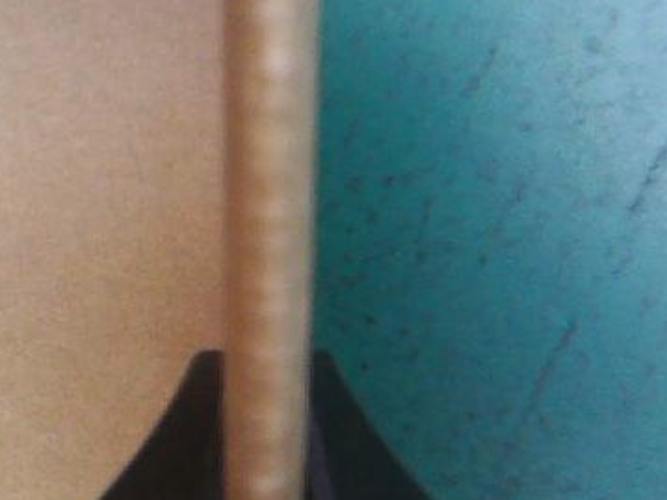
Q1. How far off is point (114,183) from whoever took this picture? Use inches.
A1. 6.6 in

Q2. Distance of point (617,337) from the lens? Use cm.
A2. 23.3 cm

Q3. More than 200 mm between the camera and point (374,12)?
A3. yes

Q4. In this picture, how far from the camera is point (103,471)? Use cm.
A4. 18.5 cm

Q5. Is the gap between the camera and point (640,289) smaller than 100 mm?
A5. no

